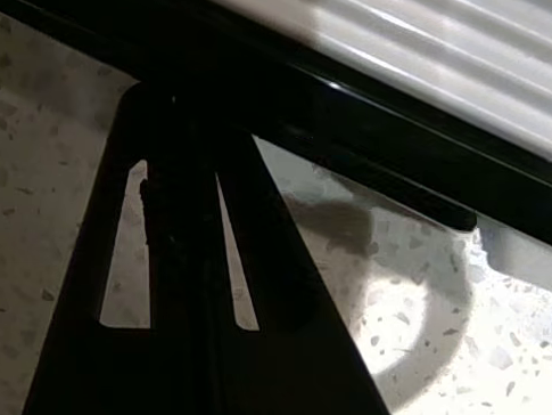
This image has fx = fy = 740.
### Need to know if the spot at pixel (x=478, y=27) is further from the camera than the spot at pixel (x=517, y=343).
no

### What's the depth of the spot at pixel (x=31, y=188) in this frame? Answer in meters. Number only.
0.167

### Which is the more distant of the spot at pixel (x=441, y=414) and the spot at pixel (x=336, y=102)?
spot at pixel (x=441, y=414)

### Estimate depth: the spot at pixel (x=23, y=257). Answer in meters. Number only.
0.174

